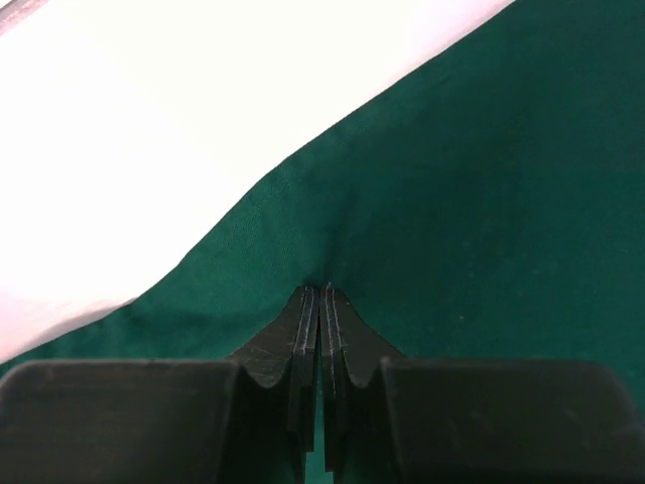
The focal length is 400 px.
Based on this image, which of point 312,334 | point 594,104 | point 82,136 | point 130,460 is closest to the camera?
point 130,460

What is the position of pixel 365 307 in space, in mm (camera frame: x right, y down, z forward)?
(19, 28, 166)

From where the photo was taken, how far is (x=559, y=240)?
0.15 metres

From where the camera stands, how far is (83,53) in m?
0.16

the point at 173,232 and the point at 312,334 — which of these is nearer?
the point at 312,334

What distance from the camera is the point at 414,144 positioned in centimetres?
15.3

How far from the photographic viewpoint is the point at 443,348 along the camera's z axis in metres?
0.16

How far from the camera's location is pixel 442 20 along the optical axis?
0.14m

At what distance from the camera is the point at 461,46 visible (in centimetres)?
14.6

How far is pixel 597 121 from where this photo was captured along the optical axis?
0.14 m

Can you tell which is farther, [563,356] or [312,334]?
[563,356]

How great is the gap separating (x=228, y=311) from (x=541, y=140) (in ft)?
0.47

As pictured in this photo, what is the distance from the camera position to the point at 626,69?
13.6cm

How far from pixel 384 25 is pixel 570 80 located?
7.0cm

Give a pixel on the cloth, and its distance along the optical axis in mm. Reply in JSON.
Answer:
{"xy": [484, 202], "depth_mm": 152}

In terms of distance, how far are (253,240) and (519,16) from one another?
13.1 cm

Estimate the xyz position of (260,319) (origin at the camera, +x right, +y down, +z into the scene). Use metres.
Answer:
(-0.026, 0.034, 0.171)

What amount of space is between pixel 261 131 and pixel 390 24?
6.2cm
